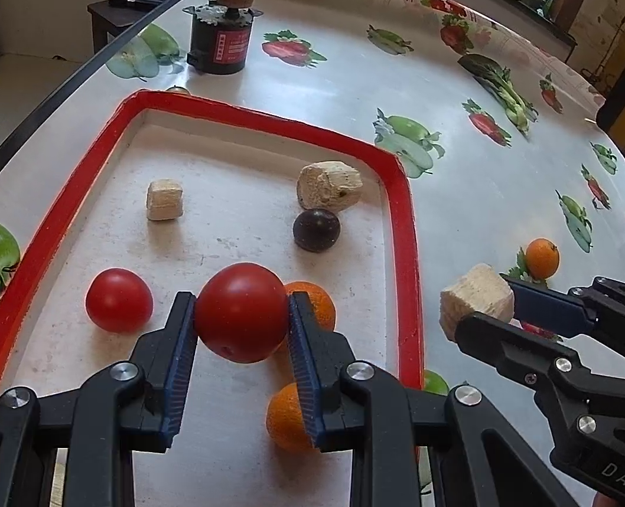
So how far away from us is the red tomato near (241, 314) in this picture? 10.6 cm
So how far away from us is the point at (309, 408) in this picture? 8.3 cm
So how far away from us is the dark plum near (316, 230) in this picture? 21.3 cm
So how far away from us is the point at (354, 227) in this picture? 25.1 cm
